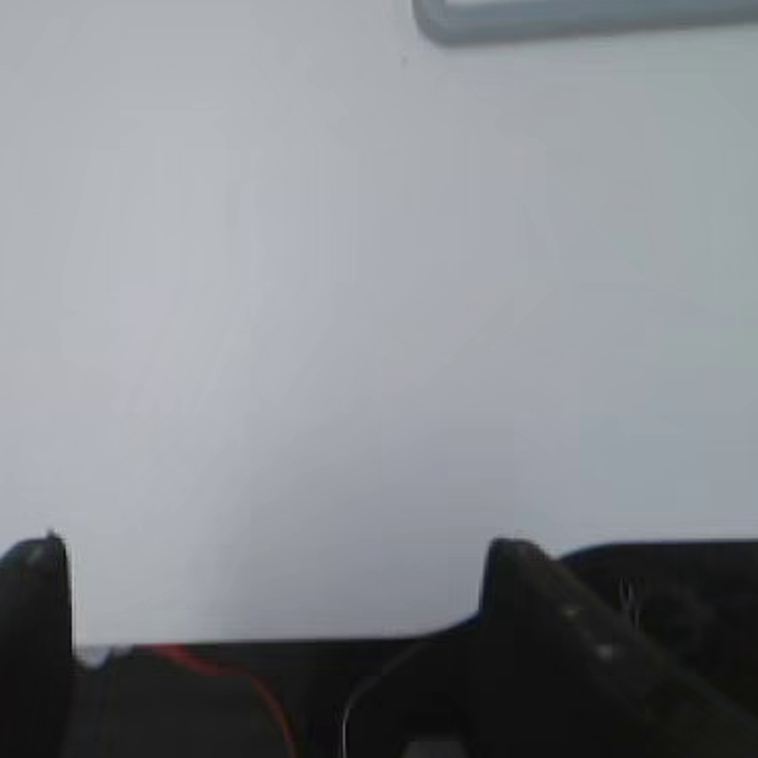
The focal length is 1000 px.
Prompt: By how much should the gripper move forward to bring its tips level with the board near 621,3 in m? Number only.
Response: 0.218

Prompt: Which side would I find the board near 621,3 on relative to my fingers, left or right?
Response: right

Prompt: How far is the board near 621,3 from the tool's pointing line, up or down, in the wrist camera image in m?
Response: 0.064 up

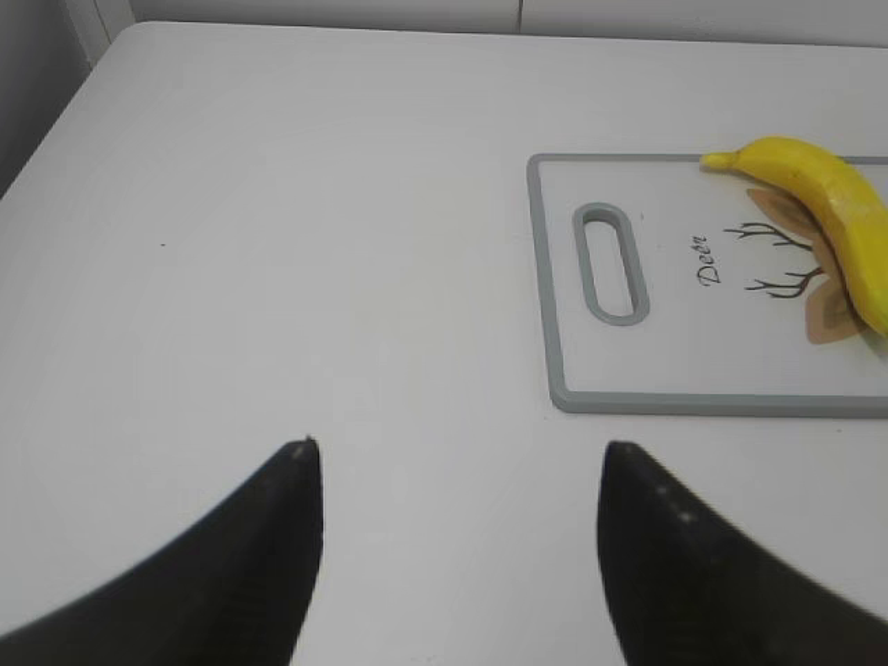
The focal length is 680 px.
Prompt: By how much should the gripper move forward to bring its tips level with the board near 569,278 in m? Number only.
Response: 0.329

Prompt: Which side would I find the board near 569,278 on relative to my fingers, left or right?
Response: right

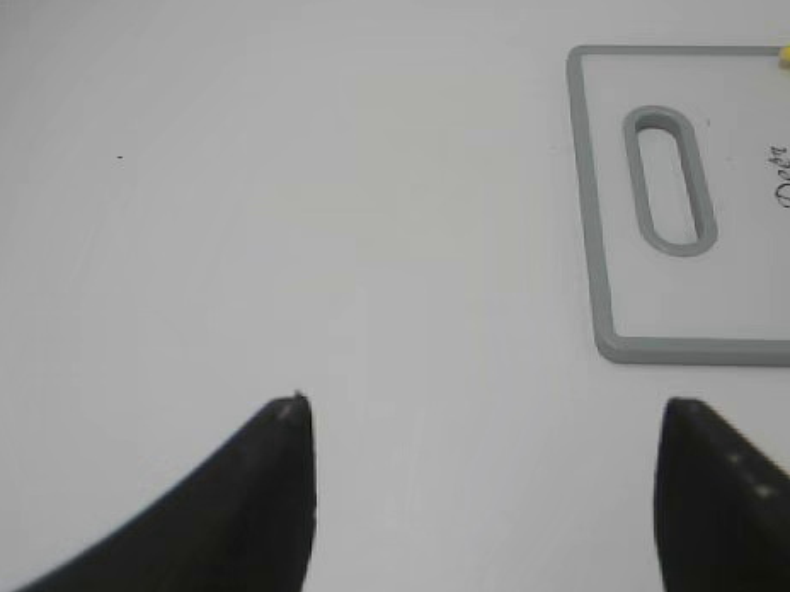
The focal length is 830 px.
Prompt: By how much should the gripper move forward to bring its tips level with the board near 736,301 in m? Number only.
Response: 0.271

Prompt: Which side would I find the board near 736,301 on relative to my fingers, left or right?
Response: right

